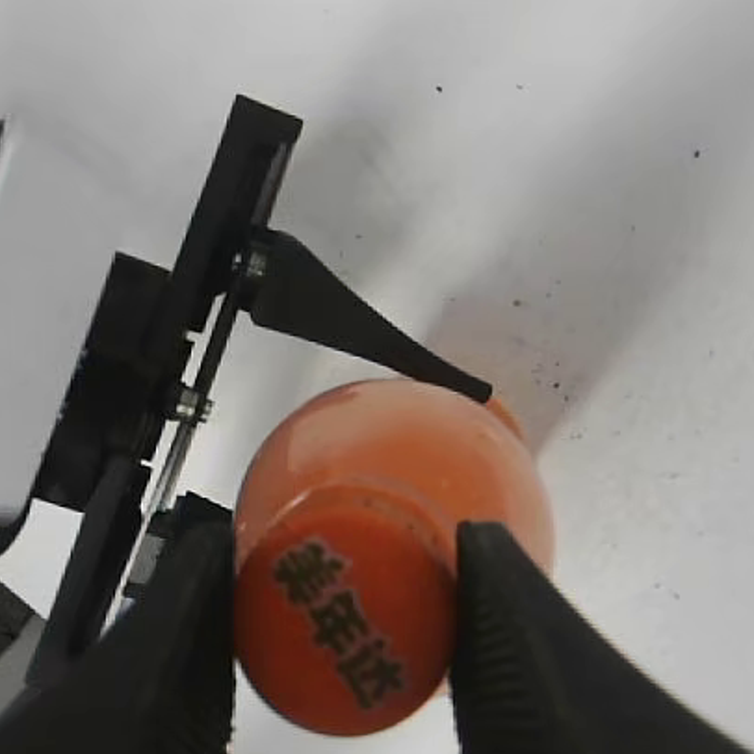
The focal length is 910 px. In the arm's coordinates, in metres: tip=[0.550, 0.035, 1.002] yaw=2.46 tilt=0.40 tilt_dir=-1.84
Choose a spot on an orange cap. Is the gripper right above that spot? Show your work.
Orange cap: at (350, 624)
Where the gripper would land: (348, 597)
Gap right in the picture ≈ 0.001 m
Gap up in the picture ≈ -0.002 m
Picture right, in the arm's axes = (cos(yaw), sin(yaw)) = (cos(2.46), sin(2.46)) = (-0.777, 0.630)
Picture up, in the arm's axes = (-sin(yaw), cos(yaw)) = (-0.630, -0.777)
Move = gap right · picture right + gap up · picture up = 0.001 · (-0.777, 0.630) + (-0.002) · (-0.630, -0.777) = (0.000, 0.002) m
Target = tip + move = (0.550, 0.035) + (0.000, 0.002) = (0.550, 0.037) m
Distance to move = √(0.000² + 0.002²) = 0.002 m
Lined up (within 0.02 m)? 0.002 < 0.02, so yes
